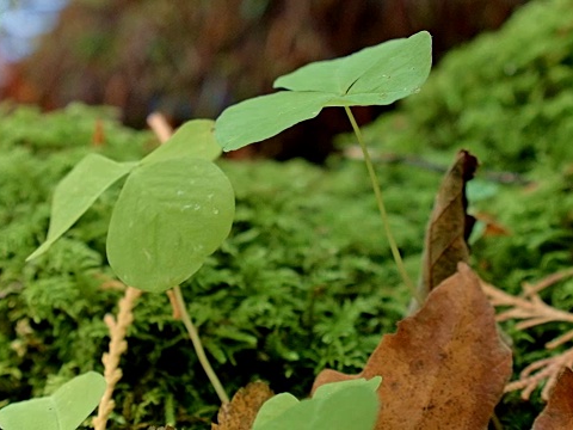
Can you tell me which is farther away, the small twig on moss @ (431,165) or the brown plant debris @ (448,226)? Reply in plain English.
As for the small twig on moss @ (431,165) and the brown plant debris @ (448,226), the farther away is the small twig on moss.
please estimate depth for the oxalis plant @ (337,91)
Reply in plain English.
The oxalis plant @ (337,91) appears at a camera distance of 4.9 inches.
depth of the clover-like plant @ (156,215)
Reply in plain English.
From where the picture was taken, the clover-like plant @ (156,215) is about 4.7 inches away.
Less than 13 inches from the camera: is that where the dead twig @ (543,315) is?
yes
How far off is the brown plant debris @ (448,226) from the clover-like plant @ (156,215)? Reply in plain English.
Straight-line distance, the clover-like plant @ (156,215) to the brown plant debris @ (448,226): 1.6 inches.
